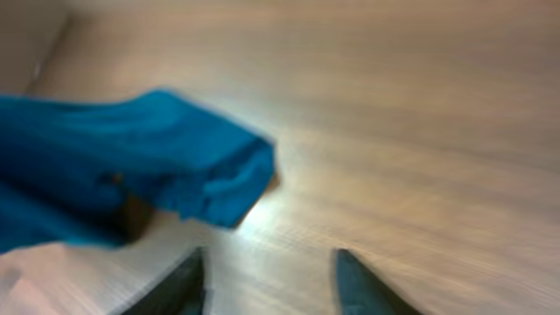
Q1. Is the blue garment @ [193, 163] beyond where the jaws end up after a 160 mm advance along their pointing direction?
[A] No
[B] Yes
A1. [B]

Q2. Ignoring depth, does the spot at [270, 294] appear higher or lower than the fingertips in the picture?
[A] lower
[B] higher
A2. [A]

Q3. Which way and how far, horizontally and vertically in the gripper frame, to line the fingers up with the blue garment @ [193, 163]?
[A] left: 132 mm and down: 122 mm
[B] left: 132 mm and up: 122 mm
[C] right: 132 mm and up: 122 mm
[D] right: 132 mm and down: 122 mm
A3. [A]

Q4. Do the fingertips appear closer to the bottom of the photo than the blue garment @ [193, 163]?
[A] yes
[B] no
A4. [A]

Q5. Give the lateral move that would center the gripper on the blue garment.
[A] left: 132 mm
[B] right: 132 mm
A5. [A]

